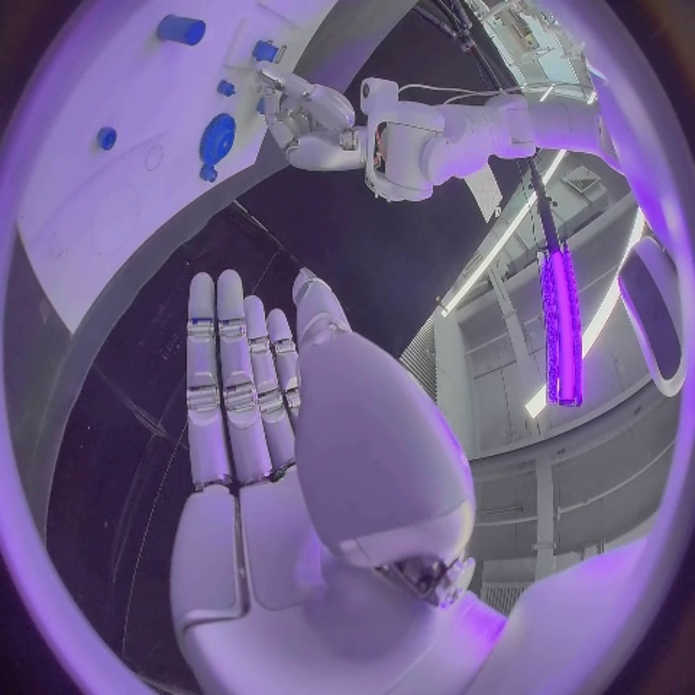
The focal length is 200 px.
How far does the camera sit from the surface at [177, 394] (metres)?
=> Close to 0.535 m.
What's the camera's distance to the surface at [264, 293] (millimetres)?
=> Around 808 mm.
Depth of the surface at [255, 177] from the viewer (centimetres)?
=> Maybe 36.2 cm.
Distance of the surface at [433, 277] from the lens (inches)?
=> I'd estimate 41.0 in.
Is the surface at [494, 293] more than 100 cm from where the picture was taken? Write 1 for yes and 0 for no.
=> 1
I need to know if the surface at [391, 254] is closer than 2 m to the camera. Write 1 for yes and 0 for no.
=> 1
